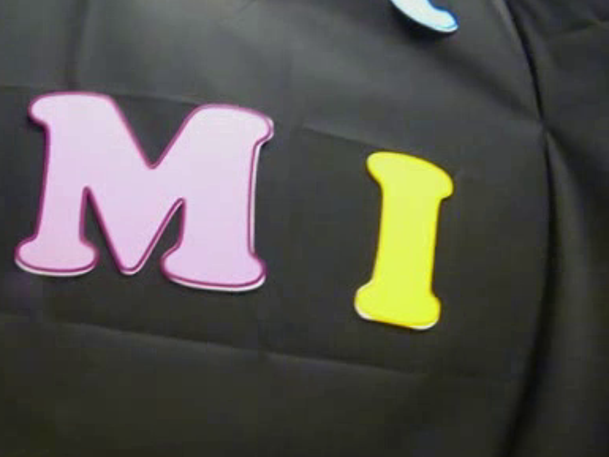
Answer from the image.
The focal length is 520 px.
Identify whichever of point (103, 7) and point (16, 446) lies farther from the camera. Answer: Point (103, 7) is the more distant one.
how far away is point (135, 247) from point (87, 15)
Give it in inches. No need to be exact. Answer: Straight line: 17in.
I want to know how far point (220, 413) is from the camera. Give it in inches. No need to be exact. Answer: It's about 26in away.
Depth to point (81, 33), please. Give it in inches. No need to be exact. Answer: It's 28in away.
